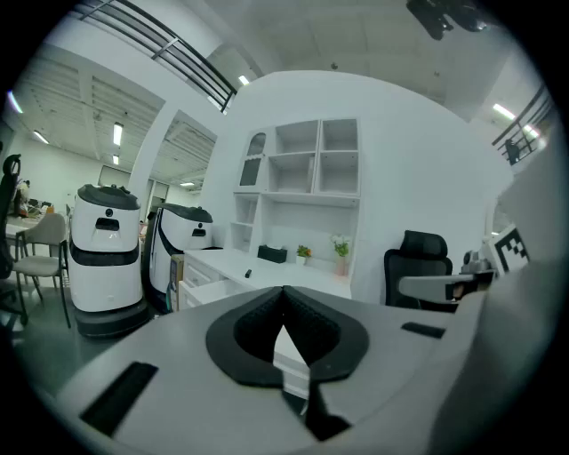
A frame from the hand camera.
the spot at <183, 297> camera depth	15.7 inches
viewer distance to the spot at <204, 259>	28.1 inches
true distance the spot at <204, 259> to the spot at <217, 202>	42.3 inches
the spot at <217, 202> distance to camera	63.1 inches
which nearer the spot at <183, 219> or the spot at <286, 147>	the spot at <183, 219>
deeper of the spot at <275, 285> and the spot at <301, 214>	the spot at <301, 214>
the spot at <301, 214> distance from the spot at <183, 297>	37.5 inches
